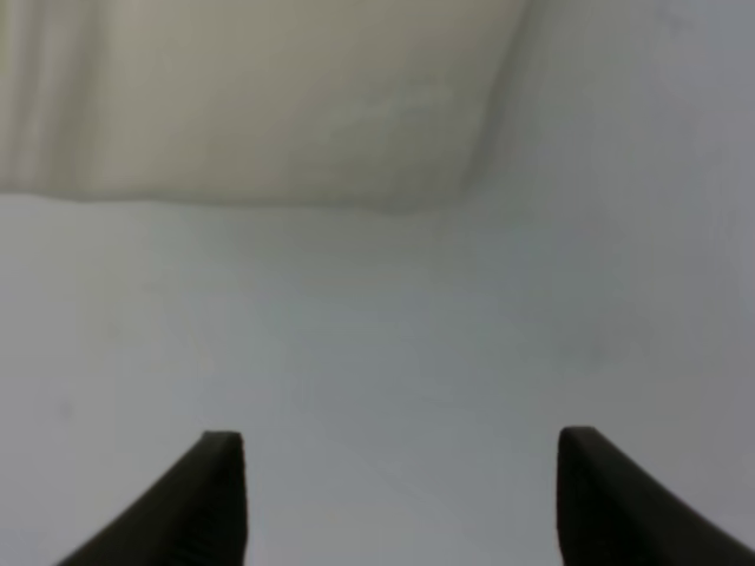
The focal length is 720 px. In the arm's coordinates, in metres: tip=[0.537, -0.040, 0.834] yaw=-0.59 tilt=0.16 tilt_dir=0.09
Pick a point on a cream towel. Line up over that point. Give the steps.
Cream towel: pixel (260, 93)
Going straight down, the gripper lands at: (339, 295)
Offset right in the image ≈ -0.021 m
Offset up in the image ≈ 0.056 m
Image right, in the arm's axes = (cos(yaw), sin(yaw)) = (cos(-0.59), sin(-0.59)) = (0.831, -0.556)
Image up, in the arm's axes = (-sin(yaw), cos(yaw)) = (0.556, 0.831)
Move = offset right × image right + offset up × image up = -0.021 × (0.831, -0.556) + 0.056 × (0.556, 0.831) = (0.014, 0.058) m
New position = tip + move = (0.537, -0.040) + (0.014, 0.058) = (0.551, 0.018) m
Length of the move = √(0.014² + 0.058²) = 0.060 m
Lined up already (within 0.02 m)? 0.060 ≥ 0.02, so no
